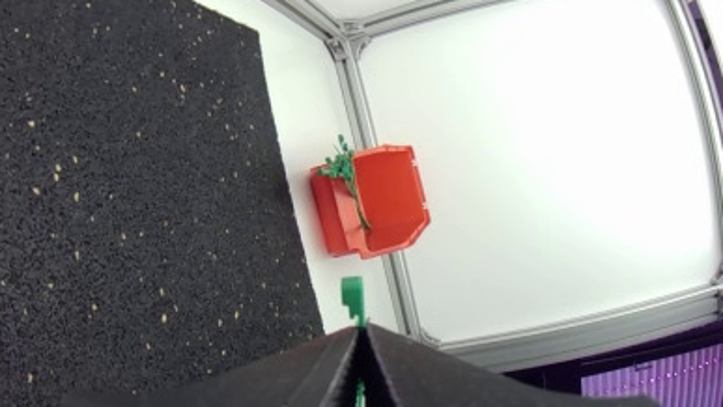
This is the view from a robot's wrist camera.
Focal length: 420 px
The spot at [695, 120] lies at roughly 67.9 centimetres from the camera.
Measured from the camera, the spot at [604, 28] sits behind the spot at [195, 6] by 32.9 centimetres.
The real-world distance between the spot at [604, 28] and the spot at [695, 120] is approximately 27.7 centimetres.
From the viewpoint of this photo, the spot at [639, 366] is 211.4 centimetres away.
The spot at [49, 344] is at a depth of 18.6 centimetres.
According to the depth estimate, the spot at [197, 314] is 31.8 centimetres from the camera.
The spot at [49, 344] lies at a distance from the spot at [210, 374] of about 15.0 centimetres.
